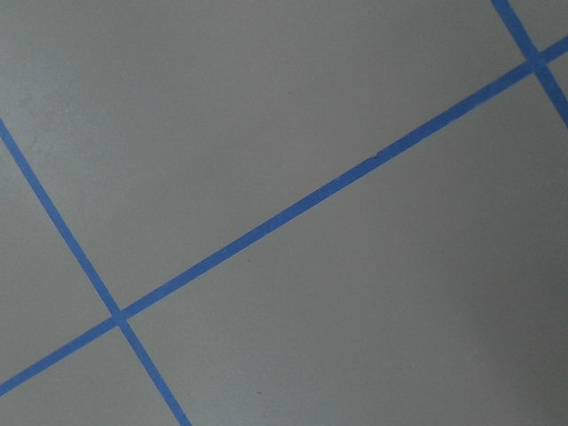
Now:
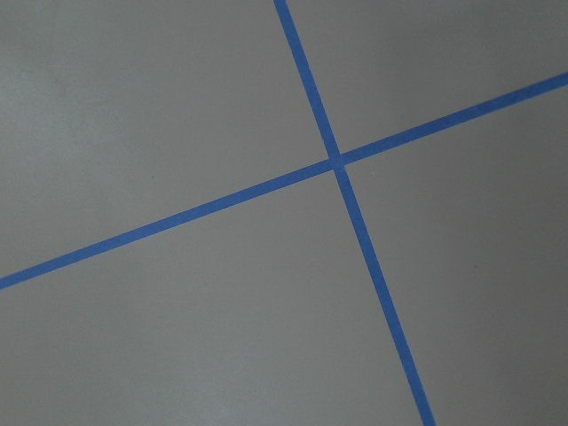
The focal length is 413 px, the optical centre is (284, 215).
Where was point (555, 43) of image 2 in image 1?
[284, 173]
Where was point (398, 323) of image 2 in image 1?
out of view
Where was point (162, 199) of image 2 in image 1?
out of view
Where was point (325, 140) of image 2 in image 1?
[104, 300]
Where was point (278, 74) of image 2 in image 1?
[49, 248]
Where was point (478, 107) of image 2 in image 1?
[229, 247]
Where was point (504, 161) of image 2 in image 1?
[264, 293]
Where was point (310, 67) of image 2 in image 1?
[74, 236]
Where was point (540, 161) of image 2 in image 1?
[296, 287]
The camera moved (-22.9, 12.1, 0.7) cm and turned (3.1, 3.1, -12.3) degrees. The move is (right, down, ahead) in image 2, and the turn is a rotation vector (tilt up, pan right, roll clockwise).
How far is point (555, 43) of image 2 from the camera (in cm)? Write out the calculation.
Match in image 1: (284, 173)
Lens distortion: small
Corrected for the turn = (284, 173) rotated by (-3.1, -3.1, 12.3) degrees = (268, 194)
Disparity in x = 268 − 555 = -287 px
Pixels from centre = 268 − 284 = -16 px
Depth = (focal length × move right − pixels from centre × move ahead) / disparity = (413 × (-22.9) − (-16) × 0.7) / (-287) = (-9457.7 − (-11.2)) / (-287) = -9446.5 / (-287) = 32.9 cm
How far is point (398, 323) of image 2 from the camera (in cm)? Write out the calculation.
Match in image 1: out of view, so can't triangulate
Depth ≈ 34.7 cm
